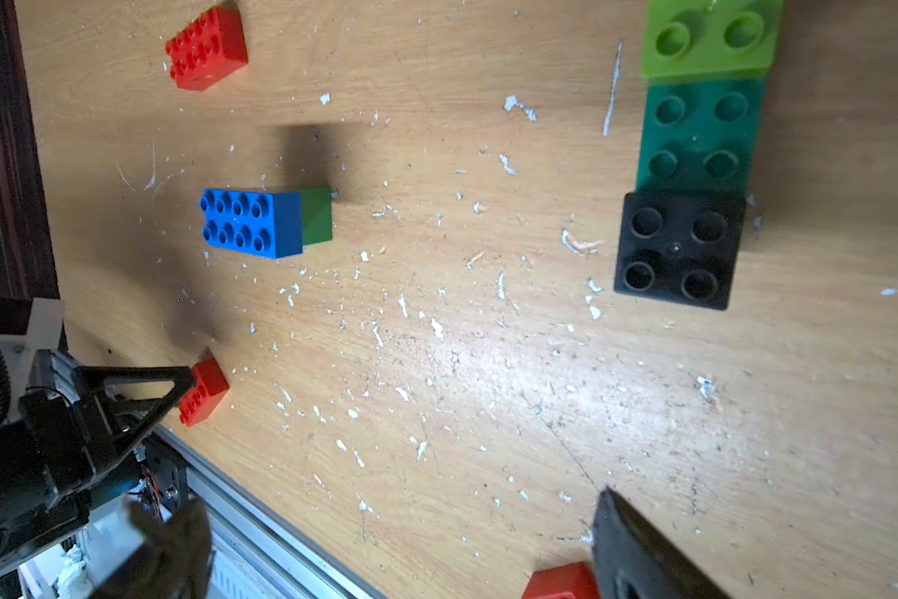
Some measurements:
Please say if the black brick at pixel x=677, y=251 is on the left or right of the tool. right
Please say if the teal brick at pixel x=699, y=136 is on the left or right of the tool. right
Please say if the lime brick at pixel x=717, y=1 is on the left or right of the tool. right
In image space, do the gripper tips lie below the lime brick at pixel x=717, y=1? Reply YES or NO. YES
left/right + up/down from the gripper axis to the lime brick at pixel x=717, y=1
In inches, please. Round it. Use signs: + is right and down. [3, -4]
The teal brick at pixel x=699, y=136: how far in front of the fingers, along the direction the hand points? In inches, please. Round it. 3
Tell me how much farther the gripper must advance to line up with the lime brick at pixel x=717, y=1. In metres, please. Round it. 0.07
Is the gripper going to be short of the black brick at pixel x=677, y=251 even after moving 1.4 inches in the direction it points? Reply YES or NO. YES
